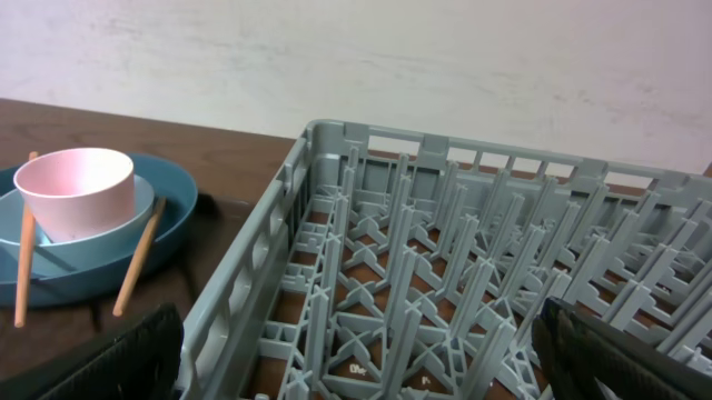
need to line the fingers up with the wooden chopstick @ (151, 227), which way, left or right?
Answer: Left
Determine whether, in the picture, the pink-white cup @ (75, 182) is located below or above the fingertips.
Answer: Above
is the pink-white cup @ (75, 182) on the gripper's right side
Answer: No
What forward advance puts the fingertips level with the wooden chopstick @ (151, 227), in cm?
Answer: 18.6 cm
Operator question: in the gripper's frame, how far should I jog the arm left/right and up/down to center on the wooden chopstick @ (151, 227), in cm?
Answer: 16.7 cm to the left, 7.4 cm down
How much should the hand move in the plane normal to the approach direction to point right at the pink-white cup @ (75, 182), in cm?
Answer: 23.3 cm to the left, 4.1 cm down
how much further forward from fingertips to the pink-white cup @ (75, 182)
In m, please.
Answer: 0.204 m
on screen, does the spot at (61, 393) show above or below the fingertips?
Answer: Below
